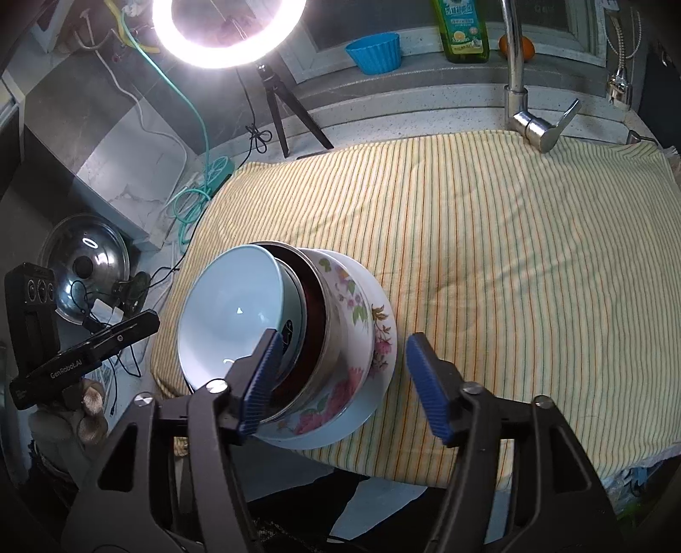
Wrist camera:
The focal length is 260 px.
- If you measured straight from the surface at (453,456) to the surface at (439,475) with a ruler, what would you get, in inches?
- 0.8 in
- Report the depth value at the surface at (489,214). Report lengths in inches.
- 9.7 in
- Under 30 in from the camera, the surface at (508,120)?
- yes
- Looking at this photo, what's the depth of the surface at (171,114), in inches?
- 20.2 in
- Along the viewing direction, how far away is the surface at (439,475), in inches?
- 6.2 in
